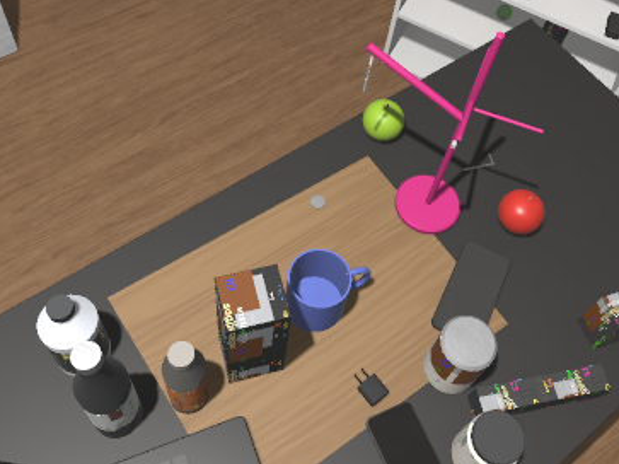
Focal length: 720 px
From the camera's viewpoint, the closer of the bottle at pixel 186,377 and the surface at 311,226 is the bottle at pixel 186,377.
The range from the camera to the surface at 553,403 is 38.7 inches.
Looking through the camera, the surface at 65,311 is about 33.7 inches away.
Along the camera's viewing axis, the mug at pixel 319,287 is 41.6 inches out.
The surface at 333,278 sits 41.3 inches from the camera.
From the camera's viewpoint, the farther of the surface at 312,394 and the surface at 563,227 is the surface at 563,227.
